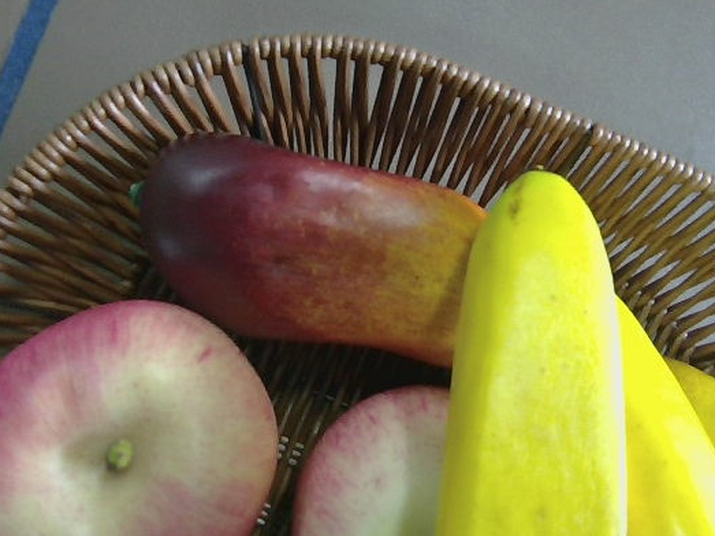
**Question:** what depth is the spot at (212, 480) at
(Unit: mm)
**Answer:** 152 mm

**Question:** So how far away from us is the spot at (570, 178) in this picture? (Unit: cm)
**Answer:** 20.5 cm

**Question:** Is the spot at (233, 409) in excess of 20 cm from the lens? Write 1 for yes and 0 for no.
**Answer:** 0

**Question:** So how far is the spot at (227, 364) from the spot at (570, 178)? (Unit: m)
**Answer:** 0.123 m

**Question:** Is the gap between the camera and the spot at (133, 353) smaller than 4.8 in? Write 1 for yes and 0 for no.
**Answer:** 0

